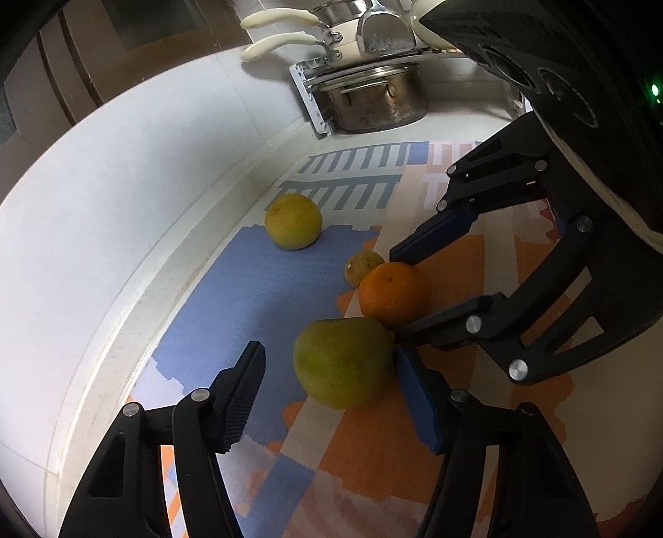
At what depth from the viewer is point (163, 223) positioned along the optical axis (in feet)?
0.815

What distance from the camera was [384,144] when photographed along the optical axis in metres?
0.312

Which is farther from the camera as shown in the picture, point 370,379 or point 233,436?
point 370,379

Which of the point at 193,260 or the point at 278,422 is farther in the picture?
the point at 193,260

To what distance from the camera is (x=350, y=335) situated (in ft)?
0.344

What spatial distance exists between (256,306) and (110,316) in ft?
0.580

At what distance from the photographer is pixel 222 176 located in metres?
0.310

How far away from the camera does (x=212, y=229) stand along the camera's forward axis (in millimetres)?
293

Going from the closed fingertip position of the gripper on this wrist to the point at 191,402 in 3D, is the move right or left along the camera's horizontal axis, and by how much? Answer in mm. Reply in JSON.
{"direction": "left", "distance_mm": 44}

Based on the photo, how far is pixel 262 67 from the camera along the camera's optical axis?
1.032ft

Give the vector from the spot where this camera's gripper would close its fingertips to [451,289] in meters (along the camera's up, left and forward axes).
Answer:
(0.029, -0.079, 0.018)

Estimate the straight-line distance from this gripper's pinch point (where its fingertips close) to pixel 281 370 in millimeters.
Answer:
47

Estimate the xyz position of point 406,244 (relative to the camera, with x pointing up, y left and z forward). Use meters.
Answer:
(0.021, -0.045, 0.141)

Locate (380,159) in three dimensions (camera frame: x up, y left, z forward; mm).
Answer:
(157, -67, 297)

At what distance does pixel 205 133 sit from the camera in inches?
10.61

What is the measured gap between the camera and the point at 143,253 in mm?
231

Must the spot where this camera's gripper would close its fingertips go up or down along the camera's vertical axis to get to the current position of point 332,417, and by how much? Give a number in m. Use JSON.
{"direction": "down", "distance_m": 0.040}

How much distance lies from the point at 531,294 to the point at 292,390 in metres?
0.135

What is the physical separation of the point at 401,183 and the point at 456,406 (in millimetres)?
233

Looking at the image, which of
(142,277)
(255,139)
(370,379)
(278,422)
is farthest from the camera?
(255,139)

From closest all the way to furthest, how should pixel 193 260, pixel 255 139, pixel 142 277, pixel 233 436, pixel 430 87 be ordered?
pixel 233 436
pixel 142 277
pixel 193 260
pixel 255 139
pixel 430 87

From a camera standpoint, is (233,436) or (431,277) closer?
(233,436)

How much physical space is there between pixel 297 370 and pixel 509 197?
0.135 meters

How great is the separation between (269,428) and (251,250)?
18.1cm

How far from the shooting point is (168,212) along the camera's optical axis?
25.2 centimetres

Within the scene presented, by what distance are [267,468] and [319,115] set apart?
1.690ft

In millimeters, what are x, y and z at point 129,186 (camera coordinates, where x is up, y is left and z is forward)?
(103, 218, 201)
